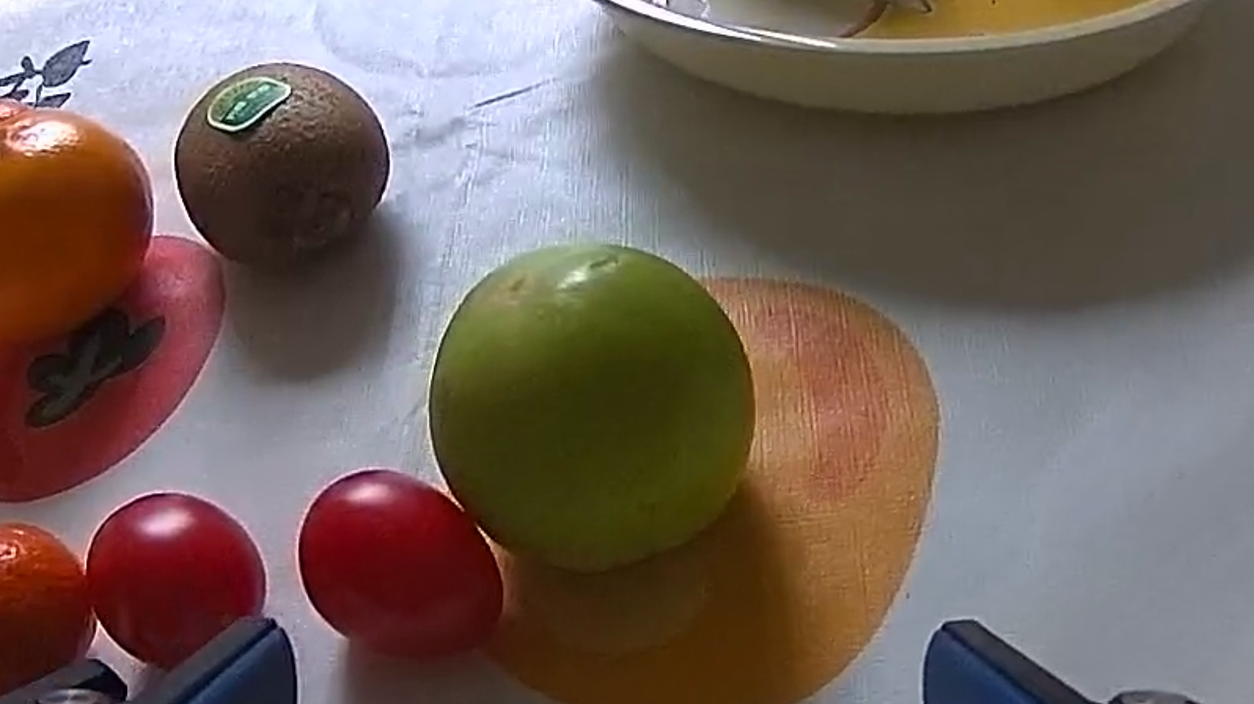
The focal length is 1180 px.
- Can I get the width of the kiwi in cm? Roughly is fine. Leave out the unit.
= 5
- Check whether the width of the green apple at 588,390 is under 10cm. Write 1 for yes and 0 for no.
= 1
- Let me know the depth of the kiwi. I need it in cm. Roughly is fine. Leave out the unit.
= 25
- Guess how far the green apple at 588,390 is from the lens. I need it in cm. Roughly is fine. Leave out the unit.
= 18
